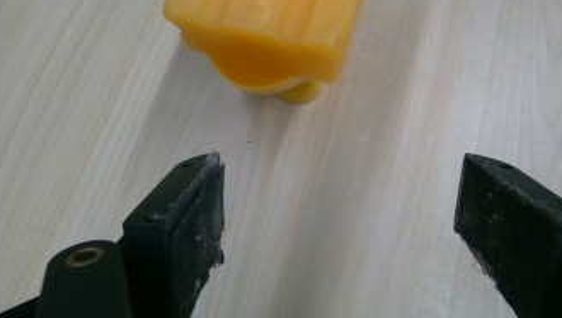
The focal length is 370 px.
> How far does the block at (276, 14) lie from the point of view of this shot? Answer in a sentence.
Seen from the camera, the block at (276, 14) lies at a depth of 13.2 cm.
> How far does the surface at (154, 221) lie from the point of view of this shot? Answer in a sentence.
Seen from the camera, the surface at (154, 221) lies at a depth of 7.0 cm.
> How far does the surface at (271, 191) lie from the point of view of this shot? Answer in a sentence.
Seen from the camera, the surface at (271, 191) lies at a depth of 20.5 cm.
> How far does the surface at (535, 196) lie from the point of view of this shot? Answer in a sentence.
Seen from the camera, the surface at (535, 196) lies at a depth of 7.3 cm.
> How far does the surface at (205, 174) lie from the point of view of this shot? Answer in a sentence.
Seen from the camera, the surface at (205, 174) lies at a depth of 9.0 cm.
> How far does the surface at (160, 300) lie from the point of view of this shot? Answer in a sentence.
Seen from the camera, the surface at (160, 300) lies at a depth of 7.3 cm.
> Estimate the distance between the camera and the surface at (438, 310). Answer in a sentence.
Along the camera's viewing axis, the surface at (438, 310) is 18.0 cm out.
